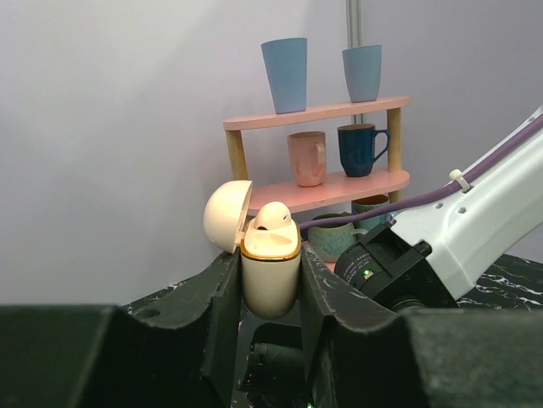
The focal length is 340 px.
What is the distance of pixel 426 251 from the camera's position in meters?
0.22

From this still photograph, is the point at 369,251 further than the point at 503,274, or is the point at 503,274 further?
the point at 503,274

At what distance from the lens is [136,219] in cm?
72.2

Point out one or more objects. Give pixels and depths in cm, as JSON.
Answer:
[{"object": "cream charging case", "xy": [271, 276], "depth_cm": 11.6}, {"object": "lid", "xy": [228, 215], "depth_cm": 12.3}]

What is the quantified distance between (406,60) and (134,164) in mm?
718

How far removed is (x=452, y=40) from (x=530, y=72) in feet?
0.59

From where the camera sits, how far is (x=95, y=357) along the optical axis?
3.1 centimetres

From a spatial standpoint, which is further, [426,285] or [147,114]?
[147,114]

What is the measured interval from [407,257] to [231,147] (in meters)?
0.48

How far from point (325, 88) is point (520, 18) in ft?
1.50

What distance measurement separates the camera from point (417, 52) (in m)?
0.84

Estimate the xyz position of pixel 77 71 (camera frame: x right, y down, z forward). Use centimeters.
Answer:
(-34.9, -23.8, 60.3)

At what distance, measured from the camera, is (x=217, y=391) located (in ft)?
0.25

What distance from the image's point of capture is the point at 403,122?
922 millimetres

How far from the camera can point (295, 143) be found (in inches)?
27.95

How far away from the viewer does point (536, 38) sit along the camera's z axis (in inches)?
25.54

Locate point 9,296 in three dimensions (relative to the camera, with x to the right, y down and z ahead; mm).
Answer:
(-484, 171, 615)

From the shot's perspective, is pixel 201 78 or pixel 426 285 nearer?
pixel 426 285
